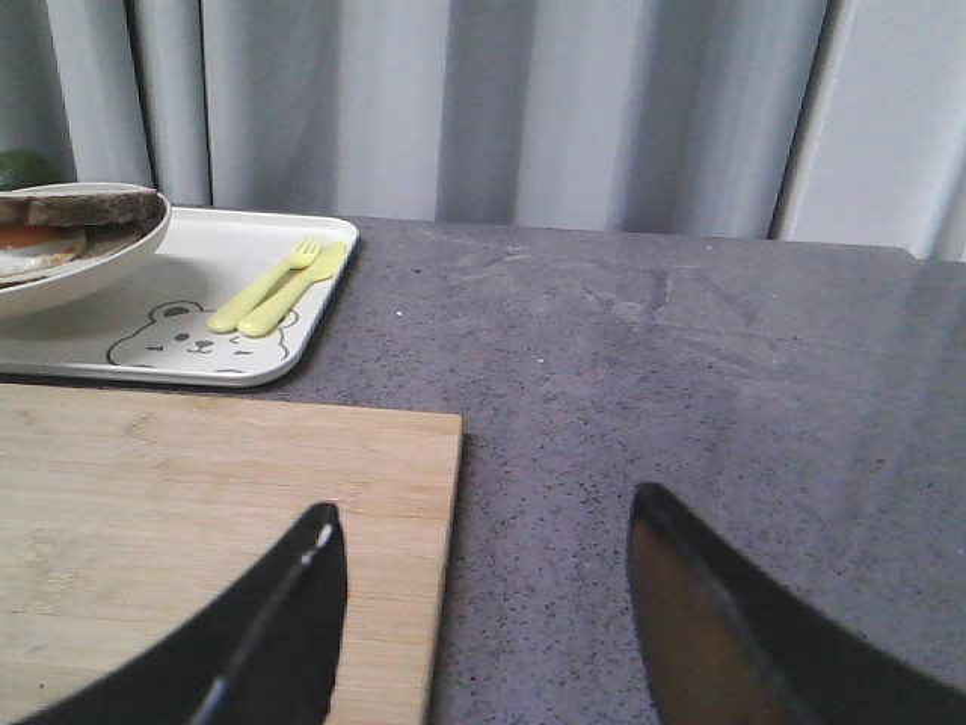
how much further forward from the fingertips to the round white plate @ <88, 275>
Close to 33.8 centimeters.
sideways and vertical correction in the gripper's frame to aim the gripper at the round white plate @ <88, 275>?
You'd move 24.1 centimeters left and 4.8 centimeters down.
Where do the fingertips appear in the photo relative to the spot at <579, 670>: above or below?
In the photo, the fingertips are above the spot at <579, 670>.
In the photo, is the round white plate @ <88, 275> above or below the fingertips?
In the photo, the round white plate @ <88, 275> is above the fingertips.
